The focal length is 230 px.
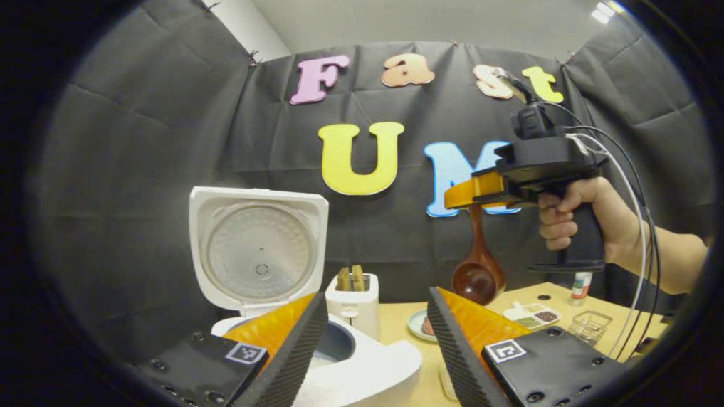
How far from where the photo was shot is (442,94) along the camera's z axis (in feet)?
2.81

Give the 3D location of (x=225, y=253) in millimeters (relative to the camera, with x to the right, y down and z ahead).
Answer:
(-226, 95, 319)

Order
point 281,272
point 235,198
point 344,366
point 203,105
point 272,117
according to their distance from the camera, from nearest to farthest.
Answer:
point 344,366
point 235,198
point 281,272
point 203,105
point 272,117

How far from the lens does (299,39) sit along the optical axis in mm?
1905

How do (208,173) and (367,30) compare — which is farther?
(367,30)

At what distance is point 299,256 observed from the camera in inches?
16.24

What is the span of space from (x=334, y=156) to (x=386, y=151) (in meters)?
0.20

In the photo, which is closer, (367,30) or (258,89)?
(258,89)

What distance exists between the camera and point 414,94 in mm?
879

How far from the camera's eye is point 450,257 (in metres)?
0.79

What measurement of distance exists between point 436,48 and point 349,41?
5.436 ft

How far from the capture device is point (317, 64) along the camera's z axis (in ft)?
3.21

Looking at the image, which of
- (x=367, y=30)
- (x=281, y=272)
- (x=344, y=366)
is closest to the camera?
(x=344, y=366)

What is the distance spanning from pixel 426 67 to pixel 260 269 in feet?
3.70

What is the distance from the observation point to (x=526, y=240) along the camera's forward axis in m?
0.73

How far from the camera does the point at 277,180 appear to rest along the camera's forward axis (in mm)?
902

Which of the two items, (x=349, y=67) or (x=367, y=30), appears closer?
(x=349, y=67)

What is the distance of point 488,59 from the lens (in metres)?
0.83

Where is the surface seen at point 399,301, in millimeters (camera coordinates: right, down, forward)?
(144, 442, 816)

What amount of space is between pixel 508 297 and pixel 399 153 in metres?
0.79

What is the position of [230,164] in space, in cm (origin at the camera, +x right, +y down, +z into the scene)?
(-61.9, -19.9, 92.4)

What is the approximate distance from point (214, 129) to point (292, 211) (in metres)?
0.84

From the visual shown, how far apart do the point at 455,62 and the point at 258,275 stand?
125.8 centimetres
